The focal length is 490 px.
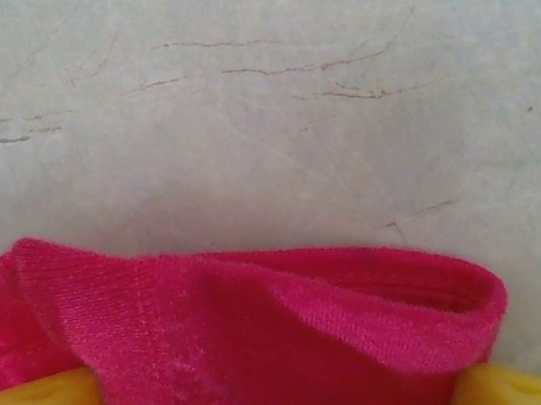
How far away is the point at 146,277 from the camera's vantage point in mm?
83

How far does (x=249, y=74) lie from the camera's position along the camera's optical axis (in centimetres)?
8.9

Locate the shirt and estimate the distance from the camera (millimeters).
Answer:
(295, 344), 83 millimeters

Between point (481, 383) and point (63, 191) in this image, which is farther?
point (63, 191)

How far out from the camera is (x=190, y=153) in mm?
94

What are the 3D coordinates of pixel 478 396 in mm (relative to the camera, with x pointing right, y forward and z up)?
(35, 81, -33)

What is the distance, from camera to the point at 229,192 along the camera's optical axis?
94 mm

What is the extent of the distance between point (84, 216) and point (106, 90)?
0.027 m

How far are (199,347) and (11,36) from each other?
72mm

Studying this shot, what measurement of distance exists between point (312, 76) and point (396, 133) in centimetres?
1.8

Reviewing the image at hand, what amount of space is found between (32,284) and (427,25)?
8.2 centimetres

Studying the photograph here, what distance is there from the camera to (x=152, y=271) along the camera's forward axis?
3.29 inches

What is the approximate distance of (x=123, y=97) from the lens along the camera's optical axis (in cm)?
9.5

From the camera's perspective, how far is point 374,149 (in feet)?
0.286

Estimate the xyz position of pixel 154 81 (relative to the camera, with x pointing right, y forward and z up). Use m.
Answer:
(-0.022, 0.093, 0.023)

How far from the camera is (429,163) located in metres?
0.086
